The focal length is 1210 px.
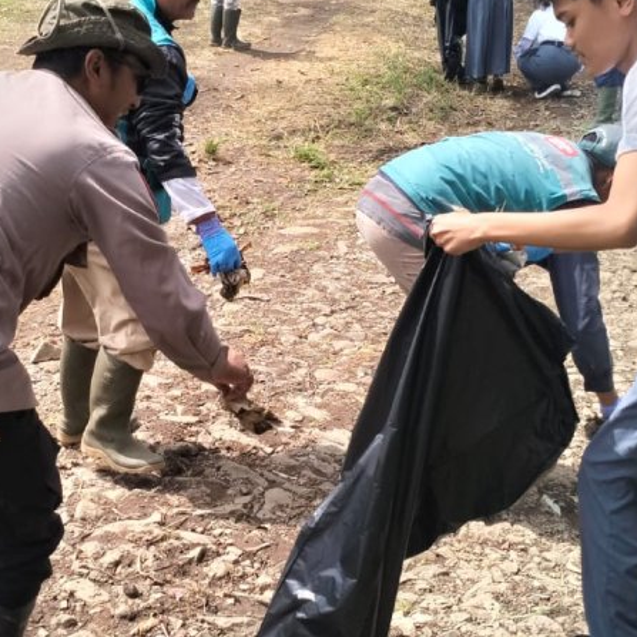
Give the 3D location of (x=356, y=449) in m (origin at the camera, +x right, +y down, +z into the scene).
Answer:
(0.09, 0.30, 2.80)

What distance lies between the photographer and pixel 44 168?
7.67ft

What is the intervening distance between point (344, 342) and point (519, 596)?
2.04 m

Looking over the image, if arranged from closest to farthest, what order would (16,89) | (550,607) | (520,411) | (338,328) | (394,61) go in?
(16,89), (520,411), (550,607), (338,328), (394,61)

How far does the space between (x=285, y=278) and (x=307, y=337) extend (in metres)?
0.80

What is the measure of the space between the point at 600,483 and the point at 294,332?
114 inches

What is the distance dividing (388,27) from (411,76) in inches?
86.0

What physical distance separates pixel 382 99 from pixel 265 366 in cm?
507

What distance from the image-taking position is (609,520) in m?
2.67

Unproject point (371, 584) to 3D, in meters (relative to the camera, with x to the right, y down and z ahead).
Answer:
(0.12, 0.59, 2.69)

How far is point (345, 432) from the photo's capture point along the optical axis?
4538 millimetres

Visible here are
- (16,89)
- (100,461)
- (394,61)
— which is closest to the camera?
(16,89)

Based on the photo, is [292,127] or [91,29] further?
[292,127]

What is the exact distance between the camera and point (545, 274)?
6.45 m

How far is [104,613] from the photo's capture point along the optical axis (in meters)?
3.41

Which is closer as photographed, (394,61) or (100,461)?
(100,461)

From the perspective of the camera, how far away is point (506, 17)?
10.1 meters

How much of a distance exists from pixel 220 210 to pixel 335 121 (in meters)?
2.14

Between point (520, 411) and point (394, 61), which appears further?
point (394, 61)

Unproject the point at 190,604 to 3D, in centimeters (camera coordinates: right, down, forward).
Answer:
(-37, 82, 346)

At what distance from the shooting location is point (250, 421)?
3.63 meters

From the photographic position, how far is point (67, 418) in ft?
14.0

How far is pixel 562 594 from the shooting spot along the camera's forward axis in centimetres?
350
